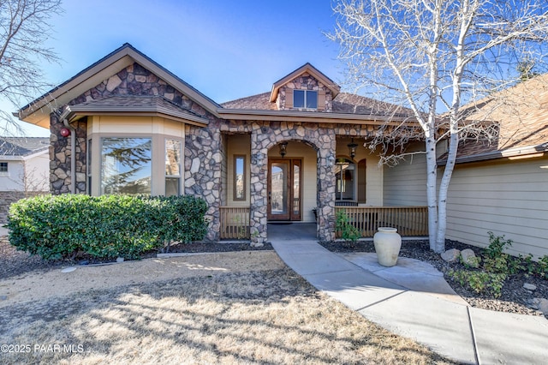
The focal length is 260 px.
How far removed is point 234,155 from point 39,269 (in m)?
6.39

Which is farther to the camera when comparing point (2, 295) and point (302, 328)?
point (2, 295)

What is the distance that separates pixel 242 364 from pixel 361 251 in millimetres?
4737

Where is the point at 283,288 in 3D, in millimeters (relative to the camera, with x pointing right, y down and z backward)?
(156, 1671, -4102)

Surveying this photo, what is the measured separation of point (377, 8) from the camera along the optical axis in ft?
20.4

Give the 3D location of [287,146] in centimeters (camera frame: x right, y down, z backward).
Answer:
(52, -140, -1021)

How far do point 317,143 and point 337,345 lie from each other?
5439 millimetres

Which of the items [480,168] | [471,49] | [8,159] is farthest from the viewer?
[8,159]

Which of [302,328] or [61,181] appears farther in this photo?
[61,181]

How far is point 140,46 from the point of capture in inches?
274

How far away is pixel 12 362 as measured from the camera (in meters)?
2.33

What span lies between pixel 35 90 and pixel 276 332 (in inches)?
302

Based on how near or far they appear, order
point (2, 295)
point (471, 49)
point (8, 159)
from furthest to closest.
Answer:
point (8, 159) > point (471, 49) > point (2, 295)

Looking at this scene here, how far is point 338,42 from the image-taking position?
691cm

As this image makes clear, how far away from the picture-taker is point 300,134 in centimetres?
722

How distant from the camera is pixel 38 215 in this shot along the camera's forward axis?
195 inches

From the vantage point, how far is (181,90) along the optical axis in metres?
6.98

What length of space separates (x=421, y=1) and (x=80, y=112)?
8156mm

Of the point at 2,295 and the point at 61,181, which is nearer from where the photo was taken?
the point at 2,295

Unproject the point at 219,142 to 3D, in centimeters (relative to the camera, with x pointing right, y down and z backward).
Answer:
(-148, -108, -705)

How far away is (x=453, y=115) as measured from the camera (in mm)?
5711

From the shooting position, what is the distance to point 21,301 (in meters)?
3.63

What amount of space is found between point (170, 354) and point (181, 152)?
5.20 metres
